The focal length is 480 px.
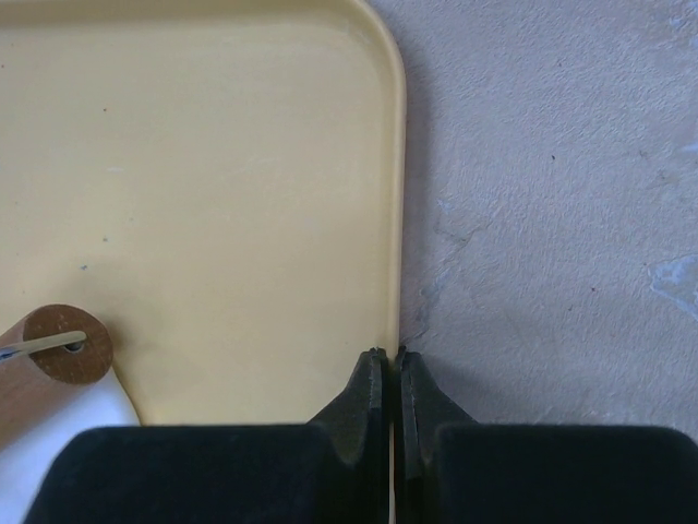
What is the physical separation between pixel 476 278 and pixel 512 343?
2.3 cm

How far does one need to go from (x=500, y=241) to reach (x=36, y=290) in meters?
0.171

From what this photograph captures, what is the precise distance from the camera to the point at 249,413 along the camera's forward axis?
17.0 centimetres

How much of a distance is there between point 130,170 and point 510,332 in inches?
5.53

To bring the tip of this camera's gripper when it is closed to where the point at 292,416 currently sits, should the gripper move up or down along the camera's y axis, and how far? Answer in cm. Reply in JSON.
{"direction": "down", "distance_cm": 2.5}

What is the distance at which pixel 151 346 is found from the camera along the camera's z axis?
0.178 metres

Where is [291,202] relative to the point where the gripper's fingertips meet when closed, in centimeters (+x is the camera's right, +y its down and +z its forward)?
(-3.2, -4.7, 1.0)

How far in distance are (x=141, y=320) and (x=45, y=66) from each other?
9.6 centimetres

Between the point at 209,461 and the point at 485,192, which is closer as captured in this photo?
the point at 209,461

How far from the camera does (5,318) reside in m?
0.196

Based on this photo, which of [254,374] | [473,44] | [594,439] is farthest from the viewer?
[254,374]

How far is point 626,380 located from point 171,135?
6.55 inches

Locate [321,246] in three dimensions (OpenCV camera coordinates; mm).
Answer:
(-9, -5, 155)

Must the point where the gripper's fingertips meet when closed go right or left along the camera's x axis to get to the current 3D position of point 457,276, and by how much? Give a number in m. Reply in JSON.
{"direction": "right", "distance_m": 0.020}

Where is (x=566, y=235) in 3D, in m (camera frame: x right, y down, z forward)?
(0.065, -0.008, 0.135)

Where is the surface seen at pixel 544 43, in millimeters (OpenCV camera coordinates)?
(57, -64, 132)

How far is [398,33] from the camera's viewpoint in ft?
0.473

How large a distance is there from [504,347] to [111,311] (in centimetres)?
14.0

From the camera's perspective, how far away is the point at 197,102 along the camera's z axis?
0.163 metres

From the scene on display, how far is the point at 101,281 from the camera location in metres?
0.182

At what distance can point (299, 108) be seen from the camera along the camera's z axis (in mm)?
153

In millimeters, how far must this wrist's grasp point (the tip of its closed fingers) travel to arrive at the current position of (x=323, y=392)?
31

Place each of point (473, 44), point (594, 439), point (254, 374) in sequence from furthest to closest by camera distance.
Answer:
point (254, 374)
point (473, 44)
point (594, 439)

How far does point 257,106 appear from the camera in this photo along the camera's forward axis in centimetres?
15.7

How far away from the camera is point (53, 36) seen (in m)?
0.178

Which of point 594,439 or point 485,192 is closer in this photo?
point 594,439
